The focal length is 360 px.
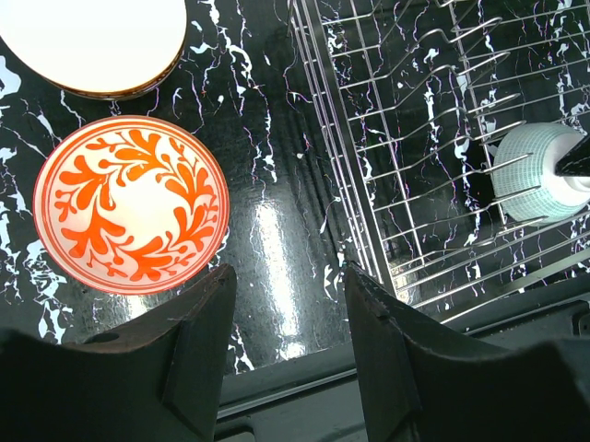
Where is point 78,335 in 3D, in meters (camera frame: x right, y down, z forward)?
(-0.185, 0.095, 0.303)

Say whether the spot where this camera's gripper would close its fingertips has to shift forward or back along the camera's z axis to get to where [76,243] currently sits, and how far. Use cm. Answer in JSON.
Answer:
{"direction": "forward", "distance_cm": 8.3}

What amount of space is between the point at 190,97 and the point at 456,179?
0.292 metres

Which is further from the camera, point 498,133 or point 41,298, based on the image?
point 498,133

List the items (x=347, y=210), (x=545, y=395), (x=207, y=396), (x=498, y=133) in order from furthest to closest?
(x=498, y=133), (x=347, y=210), (x=207, y=396), (x=545, y=395)

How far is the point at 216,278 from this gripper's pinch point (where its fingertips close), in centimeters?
3.8

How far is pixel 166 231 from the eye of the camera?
0.894ft

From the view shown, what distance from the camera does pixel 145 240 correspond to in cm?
26.7

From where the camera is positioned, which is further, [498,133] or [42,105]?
[498,133]

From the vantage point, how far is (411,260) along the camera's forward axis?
0.387 m

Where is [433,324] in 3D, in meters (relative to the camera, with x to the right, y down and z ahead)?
(0.033, 0.024, 0.086)

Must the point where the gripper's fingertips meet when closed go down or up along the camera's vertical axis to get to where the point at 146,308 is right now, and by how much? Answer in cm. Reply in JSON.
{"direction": "down", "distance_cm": 5.6}

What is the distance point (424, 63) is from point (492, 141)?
0.395ft

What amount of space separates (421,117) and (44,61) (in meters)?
0.337

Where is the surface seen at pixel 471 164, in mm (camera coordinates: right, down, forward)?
(199, -68, 405)

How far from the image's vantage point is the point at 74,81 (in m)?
0.231

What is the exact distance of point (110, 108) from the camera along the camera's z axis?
0.306m

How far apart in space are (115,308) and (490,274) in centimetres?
39.5

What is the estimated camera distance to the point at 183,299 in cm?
10.1

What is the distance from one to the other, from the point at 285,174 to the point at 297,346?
0.557ft

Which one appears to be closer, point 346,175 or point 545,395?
point 545,395

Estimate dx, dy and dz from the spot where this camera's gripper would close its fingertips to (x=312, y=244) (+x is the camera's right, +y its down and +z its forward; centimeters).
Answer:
(1.7, 0.1, 20.7)

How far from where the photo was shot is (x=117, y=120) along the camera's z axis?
0.230 m

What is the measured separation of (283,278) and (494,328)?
0.872 feet

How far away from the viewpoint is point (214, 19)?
1.073 feet

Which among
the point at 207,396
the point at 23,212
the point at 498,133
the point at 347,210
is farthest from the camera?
the point at 498,133

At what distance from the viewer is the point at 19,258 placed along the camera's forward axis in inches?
11.42
